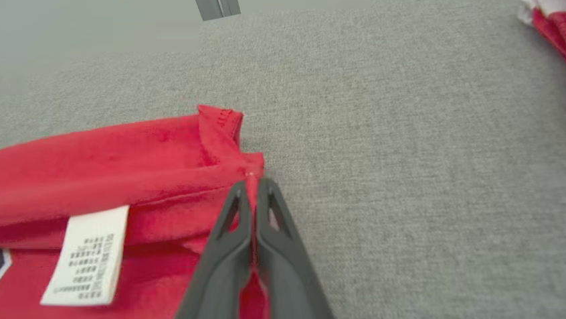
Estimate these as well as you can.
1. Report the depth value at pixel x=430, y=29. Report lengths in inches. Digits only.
8.6
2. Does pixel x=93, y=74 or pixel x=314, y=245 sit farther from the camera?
pixel x=93, y=74
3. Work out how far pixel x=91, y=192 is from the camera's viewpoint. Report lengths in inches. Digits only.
4.8
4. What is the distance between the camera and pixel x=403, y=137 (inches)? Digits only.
6.2
